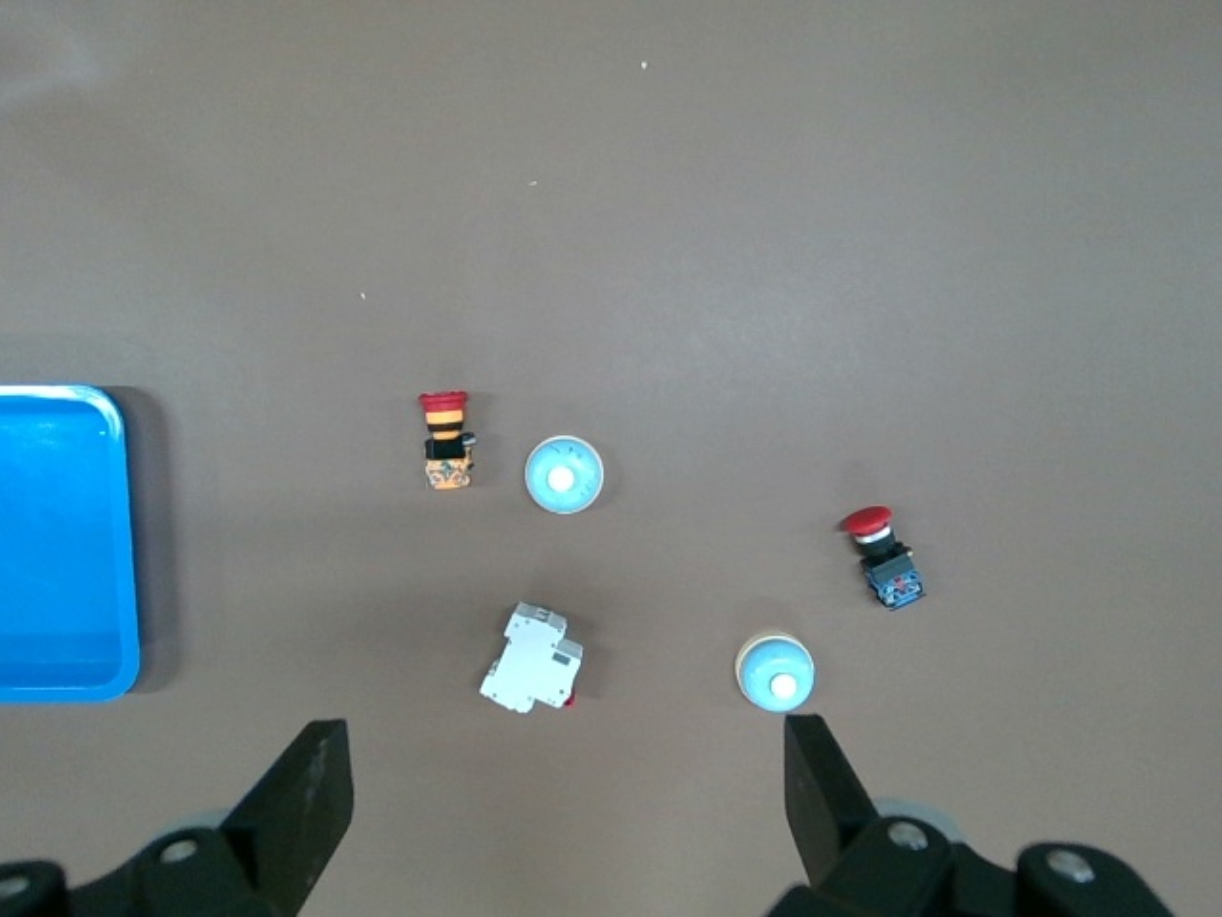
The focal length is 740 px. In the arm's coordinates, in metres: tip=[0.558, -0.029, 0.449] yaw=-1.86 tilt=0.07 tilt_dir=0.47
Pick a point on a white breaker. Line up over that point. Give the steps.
White breaker: at (529, 660)
Where the gripper would land: (622, 496)
Gap right in the picture ≈ -0.075 m
Gap up in the picture ≈ -0.127 m
Picture right, in the arm's axes = (cos(yaw), sin(yaw)) = (cos(-1.86), sin(-1.86)) = (-0.285, -0.958)
Picture up, in the arm's axes = (-sin(yaw), cos(yaw)) = (0.958, -0.285)
Move = gap right * picture right + gap up * picture up = -0.075 * (-0.285, -0.958) + (-0.127) * (0.958, -0.285) = (-0.100, 0.108) m
Target = tip + move = (0.558, -0.029) + (-0.100, 0.108) = (0.458, 0.079) m
Length of the move = sqrt((-0.100)^2 + 0.108^2) = 0.147 m
Lined up before the move (within 0.02 m)? 0.147 >= 0.02, so no
